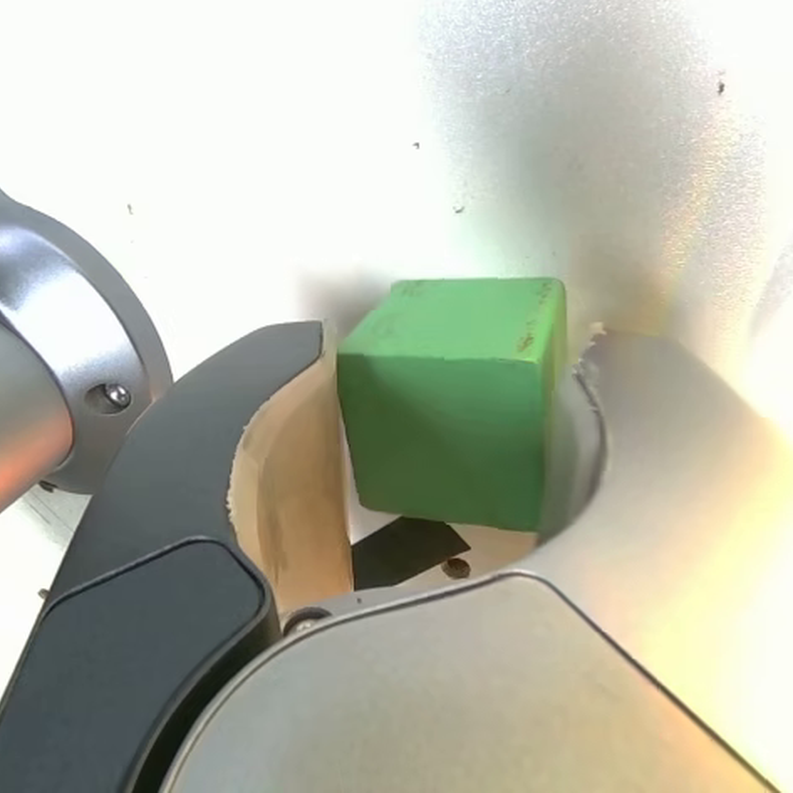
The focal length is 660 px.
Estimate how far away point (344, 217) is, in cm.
16.0
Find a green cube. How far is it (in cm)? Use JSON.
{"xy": [450, 369], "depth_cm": 11.6}
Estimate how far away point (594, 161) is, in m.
0.13
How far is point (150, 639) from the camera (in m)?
0.07
